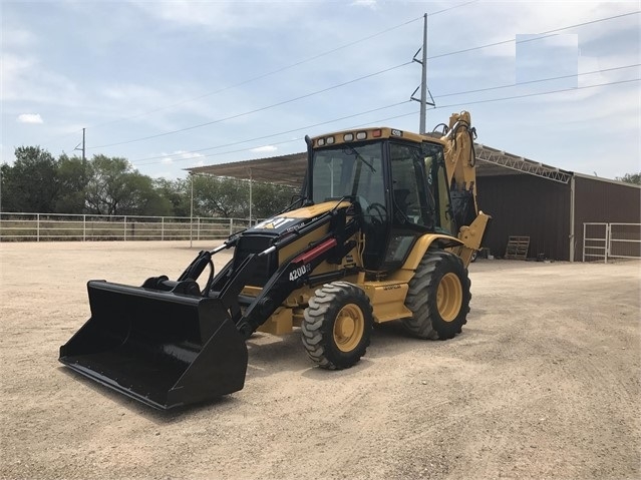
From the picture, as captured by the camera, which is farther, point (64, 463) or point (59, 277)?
point (59, 277)

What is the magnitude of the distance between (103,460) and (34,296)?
6980 mm

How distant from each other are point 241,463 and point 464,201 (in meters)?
6.04

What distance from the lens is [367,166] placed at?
6363mm

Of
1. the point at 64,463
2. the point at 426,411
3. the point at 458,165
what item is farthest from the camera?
the point at 458,165

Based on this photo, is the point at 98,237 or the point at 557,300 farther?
the point at 98,237

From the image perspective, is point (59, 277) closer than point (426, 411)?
No

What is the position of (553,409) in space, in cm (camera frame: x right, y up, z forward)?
(190, -139, 421)

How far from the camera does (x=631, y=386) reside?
4.80 meters

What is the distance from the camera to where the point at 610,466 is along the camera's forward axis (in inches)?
129

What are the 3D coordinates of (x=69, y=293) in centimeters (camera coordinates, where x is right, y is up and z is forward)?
(-472, -100, 968)

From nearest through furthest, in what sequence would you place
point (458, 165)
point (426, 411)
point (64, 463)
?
point (64, 463) → point (426, 411) → point (458, 165)

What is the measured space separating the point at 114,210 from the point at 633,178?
67.5 m

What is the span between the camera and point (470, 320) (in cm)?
789

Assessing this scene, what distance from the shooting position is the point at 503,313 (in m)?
8.52

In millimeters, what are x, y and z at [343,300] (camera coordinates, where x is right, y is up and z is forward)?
(229, -597, 5105)

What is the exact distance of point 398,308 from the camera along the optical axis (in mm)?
6137

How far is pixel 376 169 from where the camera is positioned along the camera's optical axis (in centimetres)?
629

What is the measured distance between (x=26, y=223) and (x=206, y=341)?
84.3 ft

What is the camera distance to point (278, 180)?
28594 mm

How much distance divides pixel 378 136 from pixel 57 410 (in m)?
4.38

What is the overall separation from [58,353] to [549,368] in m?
5.29

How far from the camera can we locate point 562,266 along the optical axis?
19422 millimetres
